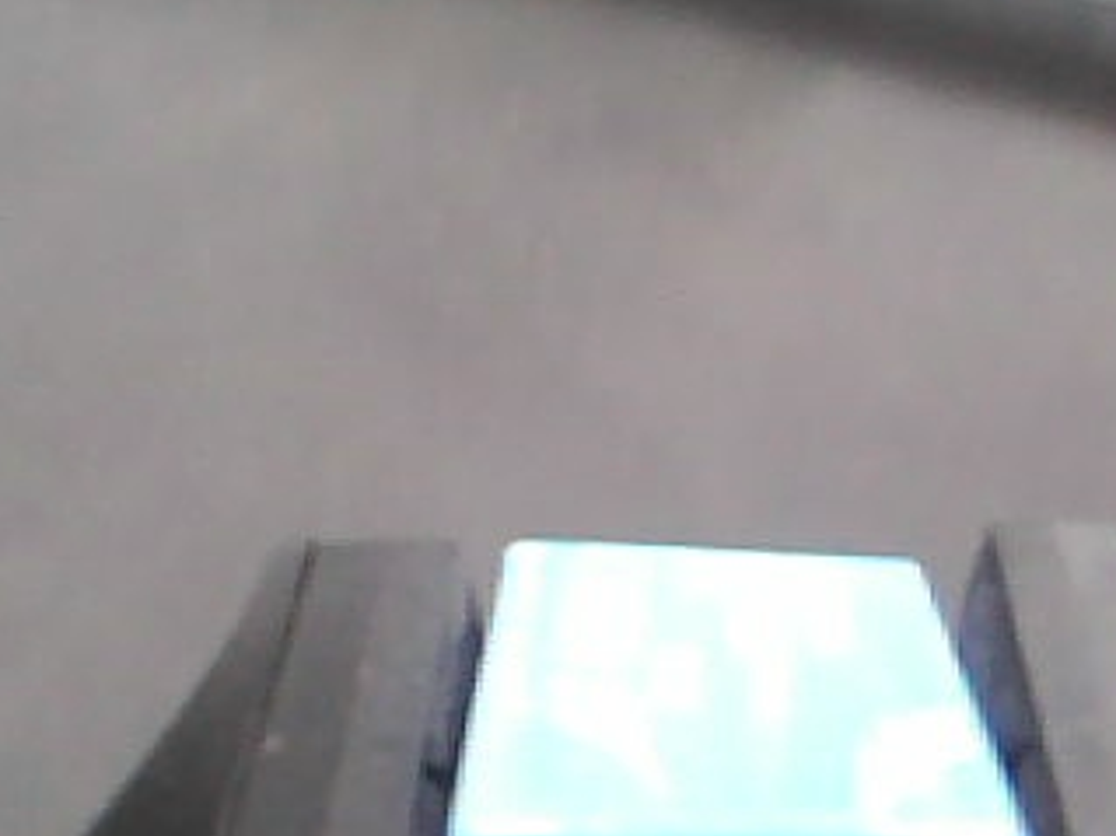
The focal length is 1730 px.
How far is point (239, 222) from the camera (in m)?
0.857
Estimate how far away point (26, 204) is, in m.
0.856
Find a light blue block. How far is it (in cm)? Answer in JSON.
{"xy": [732, 722], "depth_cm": 9.2}
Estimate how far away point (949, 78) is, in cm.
103.0
